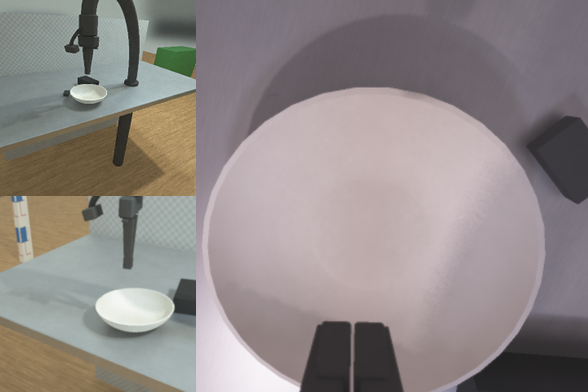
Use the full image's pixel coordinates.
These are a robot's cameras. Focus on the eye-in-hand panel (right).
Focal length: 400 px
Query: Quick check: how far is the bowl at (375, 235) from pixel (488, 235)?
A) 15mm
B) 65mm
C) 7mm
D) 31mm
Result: B
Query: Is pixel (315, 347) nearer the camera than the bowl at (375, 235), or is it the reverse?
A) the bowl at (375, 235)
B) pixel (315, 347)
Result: B
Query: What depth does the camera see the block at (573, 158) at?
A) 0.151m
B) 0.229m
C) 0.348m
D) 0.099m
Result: B
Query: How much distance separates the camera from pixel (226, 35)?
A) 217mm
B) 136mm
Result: A
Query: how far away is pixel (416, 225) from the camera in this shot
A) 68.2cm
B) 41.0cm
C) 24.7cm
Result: C
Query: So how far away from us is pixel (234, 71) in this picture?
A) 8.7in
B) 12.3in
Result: A
